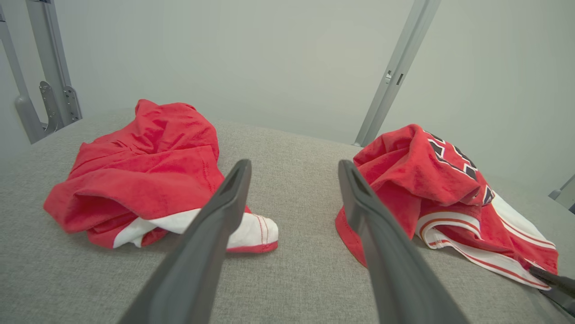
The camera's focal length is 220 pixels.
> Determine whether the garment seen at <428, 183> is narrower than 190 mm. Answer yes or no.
yes
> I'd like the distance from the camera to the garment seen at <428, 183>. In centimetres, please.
about 18.8 cm
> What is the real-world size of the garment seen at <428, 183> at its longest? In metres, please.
about 0.237 m
